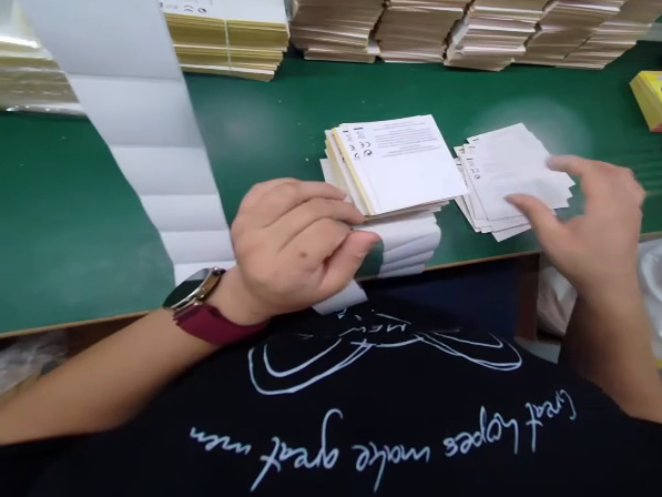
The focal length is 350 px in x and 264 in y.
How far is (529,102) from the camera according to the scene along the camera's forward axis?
13.48 inches

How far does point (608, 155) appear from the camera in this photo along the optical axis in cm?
33.5

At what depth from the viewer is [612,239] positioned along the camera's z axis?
0.719 ft

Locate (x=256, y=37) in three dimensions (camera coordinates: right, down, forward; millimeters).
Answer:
(-61, -223, 260)

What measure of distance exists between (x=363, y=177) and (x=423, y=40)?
0.789ft

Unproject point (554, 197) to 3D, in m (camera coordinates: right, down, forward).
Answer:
(0.211, -0.062, 0.297)

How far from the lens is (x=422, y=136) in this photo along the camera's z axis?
0.803 feet

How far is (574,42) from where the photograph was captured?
30.4cm

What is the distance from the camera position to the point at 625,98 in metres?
0.360

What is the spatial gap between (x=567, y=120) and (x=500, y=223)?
8.05 inches

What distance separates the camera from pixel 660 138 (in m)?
0.354

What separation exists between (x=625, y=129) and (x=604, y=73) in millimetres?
110

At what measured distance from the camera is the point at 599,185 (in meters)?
0.220

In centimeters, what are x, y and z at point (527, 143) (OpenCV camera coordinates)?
(20.6, -14.4, 32.2)

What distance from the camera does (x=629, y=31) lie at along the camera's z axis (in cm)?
28.9
